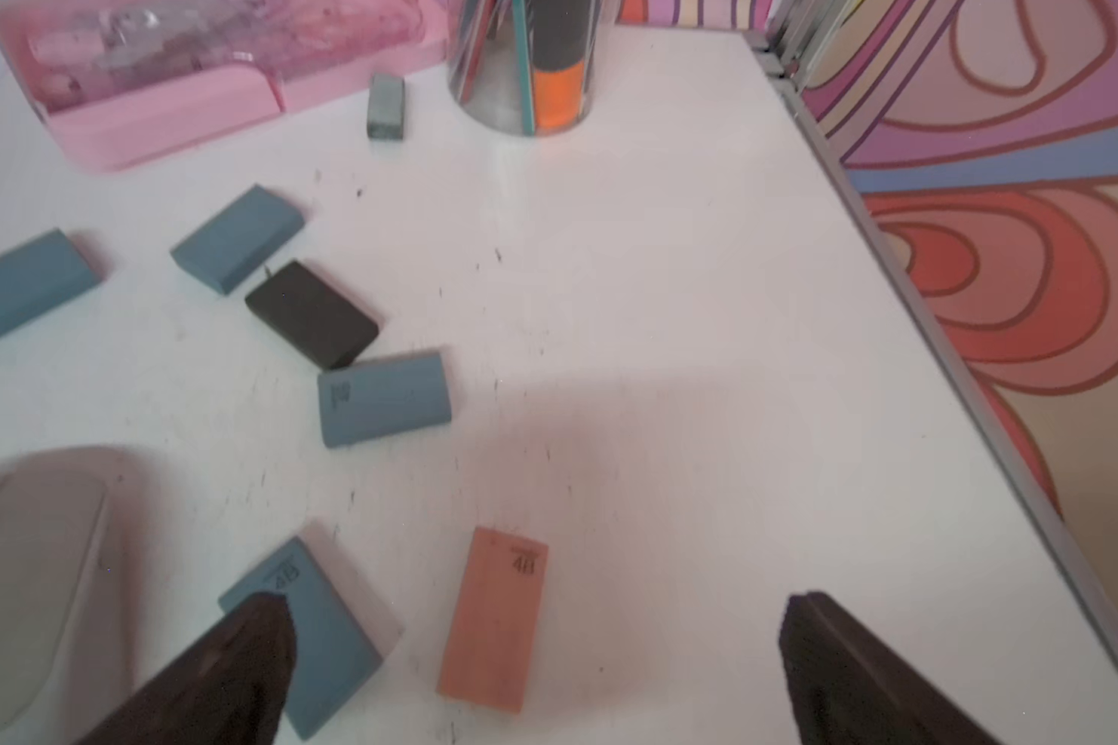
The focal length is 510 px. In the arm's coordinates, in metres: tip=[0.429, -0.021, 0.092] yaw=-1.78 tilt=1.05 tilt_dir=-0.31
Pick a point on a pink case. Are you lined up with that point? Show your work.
Pink case: at (152, 60)
Where the gripper would land if lowered straight down: (507, 648)
Offset right in the image ≈ -0.187 m
Offset up in the image ≈ 0.224 m
Image right, in the arm's axes = (cos(yaw), sin(yaw)) = (cos(-1.78), sin(-1.78)) = (-0.208, -0.978)
Image up, in the arm's axes = (-sin(yaw), cos(yaw)) = (0.978, -0.208)
Move = offset right · image right + offset up · image up = -0.187 · (-0.208, -0.978) + 0.224 · (0.978, -0.208) = (0.258, 0.136) m
Target = tip + move = (0.429, -0.021) + (0.258, 0.136) = (0.687, 0.115) m
Distance to move = √(0.258² + 0.136²) = 0.292 m
Lined up (within 0.02 m)? 0.292 ≥ 0.02, so no
